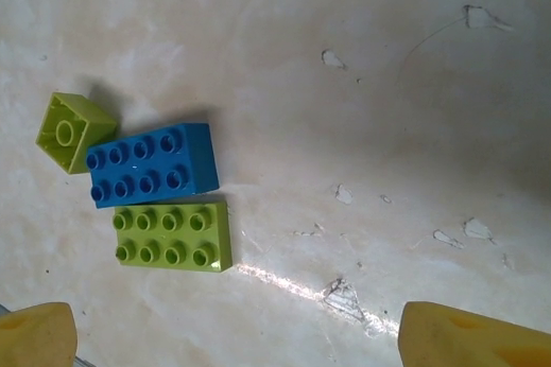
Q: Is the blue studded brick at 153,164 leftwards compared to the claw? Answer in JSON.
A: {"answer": true}
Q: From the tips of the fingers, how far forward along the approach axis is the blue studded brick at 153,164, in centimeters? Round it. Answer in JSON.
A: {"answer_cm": 10}
